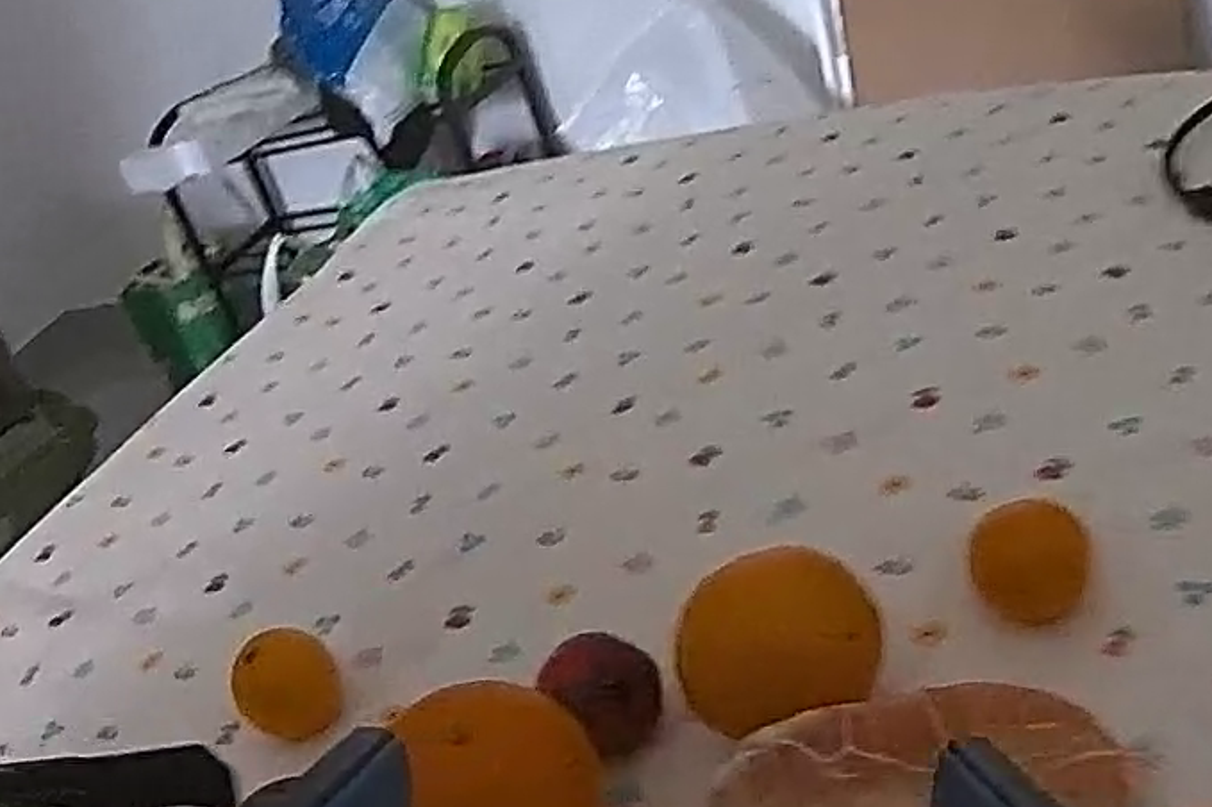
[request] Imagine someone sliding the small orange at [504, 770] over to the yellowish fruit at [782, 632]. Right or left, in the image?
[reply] right
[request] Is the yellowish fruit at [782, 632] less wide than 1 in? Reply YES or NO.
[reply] NO
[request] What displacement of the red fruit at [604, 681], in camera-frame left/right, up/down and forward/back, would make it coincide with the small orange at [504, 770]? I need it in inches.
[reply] 0.6 in to the left, then 0.4 in down, then 1.2 in back
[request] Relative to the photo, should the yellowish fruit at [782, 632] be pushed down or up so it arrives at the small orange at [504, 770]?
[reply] down
